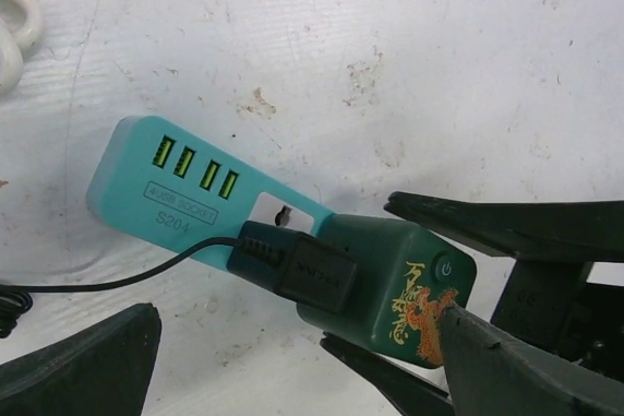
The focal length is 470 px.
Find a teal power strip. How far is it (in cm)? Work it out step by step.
Pixel: (176, 192)
Edge pixels: (185, 249), (231, 156)
Size in the image = √((231 - 185)² + (249 - 156)²) = 104 px
Actual size ≈ 4.5 cm
Distance = focal length · actual size / size in the image = 470 · 4.5 / 104 = 20.3 cm
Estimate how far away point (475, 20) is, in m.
0.304
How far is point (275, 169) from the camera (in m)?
0.253
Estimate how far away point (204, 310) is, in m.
0.250
